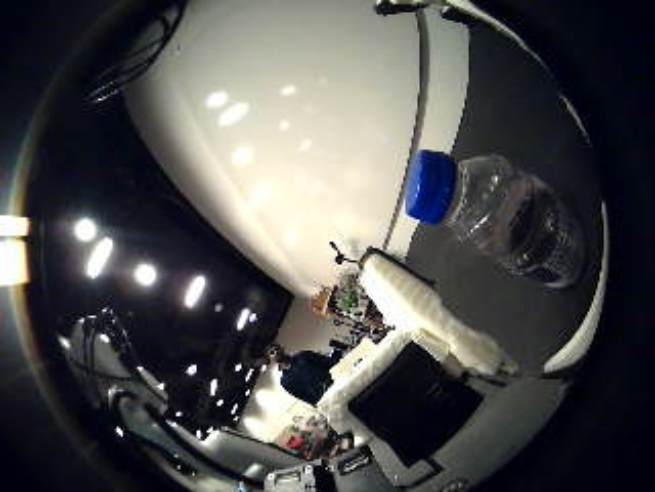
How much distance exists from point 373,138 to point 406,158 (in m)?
0.160

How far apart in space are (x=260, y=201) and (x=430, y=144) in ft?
4.236

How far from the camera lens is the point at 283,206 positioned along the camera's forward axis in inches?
48.82

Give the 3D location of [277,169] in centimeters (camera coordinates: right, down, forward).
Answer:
(-29.0, -45.7, 90.9)

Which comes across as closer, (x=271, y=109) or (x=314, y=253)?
(x=271, y=109)

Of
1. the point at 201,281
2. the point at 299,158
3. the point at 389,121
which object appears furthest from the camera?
the point at 201,281

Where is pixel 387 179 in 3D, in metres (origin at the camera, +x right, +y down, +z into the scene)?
(0.303, -0.299, 0.689)

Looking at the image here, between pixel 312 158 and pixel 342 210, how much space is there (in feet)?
1.250

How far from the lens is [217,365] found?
3.129m

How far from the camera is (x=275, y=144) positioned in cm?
75.1

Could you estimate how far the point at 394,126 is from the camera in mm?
473

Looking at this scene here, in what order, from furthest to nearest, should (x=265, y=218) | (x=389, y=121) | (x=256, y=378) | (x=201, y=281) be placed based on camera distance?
(x=256, y=378), (x=201, y=281), (x=265, y=218), (x=389, y=121)

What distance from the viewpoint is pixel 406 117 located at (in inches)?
16.73

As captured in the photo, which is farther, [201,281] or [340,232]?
[201,281]

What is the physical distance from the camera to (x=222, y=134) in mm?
780

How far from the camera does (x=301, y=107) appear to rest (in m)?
0.525

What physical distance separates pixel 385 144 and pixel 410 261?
623mm

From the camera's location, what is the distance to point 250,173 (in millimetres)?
1037

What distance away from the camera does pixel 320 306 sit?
2625 mm

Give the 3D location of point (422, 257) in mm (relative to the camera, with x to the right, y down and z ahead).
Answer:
(431, 64, 621)

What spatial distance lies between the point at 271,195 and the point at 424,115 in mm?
1103

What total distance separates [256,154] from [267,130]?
21.6cm

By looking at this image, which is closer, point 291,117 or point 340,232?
point 291,117
